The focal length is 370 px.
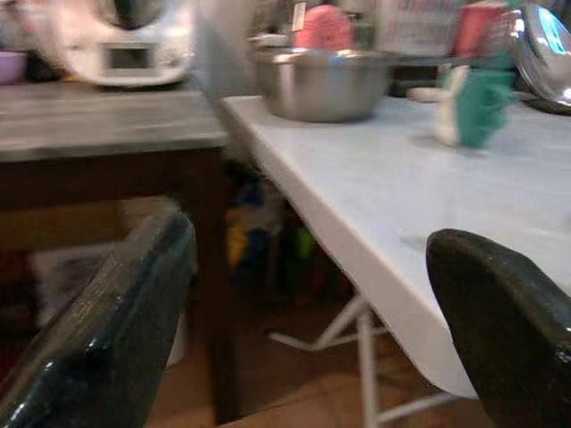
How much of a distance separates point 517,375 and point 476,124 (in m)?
0.449

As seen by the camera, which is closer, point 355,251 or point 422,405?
point 355,251

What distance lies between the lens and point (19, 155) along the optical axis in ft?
1.462

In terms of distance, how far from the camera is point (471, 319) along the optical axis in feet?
0.263

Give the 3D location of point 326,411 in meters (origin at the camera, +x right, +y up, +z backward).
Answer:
(0.099, -0.505, -0.899)

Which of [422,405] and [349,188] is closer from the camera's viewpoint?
[349,188]

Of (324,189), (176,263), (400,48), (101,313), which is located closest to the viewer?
(101,313)

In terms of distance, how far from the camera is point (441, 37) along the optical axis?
90.5 centimetres

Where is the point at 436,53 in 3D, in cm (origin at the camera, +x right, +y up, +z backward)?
(38.5, 40.5, -92.6)

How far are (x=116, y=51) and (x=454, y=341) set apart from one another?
90.8 cm

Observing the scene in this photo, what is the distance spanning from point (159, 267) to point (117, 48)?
34.90 inches

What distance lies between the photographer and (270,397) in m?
0.938

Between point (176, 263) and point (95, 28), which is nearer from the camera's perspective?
point (176, 263)

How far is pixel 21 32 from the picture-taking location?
0.917 m

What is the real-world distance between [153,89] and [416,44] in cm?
64.5

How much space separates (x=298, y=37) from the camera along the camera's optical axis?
0.781 meters

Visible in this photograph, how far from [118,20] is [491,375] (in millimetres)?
963

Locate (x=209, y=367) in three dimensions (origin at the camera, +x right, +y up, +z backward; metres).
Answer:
(-0.170, -0.341, -0.780)

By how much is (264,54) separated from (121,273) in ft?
1.816

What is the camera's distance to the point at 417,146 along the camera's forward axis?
0.483 meters

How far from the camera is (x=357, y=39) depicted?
877 mm

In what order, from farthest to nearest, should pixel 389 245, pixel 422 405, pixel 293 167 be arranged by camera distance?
pixel 422 405
pixel 293 167
pixel 389 245

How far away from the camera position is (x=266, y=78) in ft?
1.954
